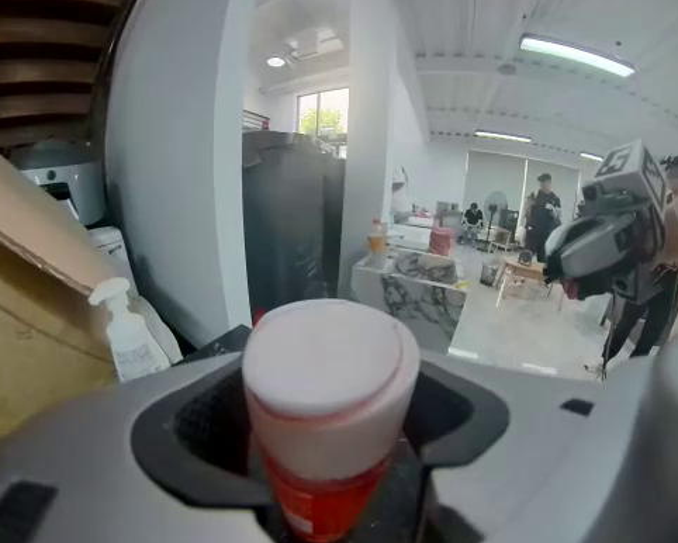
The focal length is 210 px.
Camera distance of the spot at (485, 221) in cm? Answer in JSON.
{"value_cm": 468}
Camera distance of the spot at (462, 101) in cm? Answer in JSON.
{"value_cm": 292}
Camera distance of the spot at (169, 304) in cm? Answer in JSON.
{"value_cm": 90}
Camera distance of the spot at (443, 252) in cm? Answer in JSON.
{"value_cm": 336}
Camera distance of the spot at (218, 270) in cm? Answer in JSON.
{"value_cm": 56}
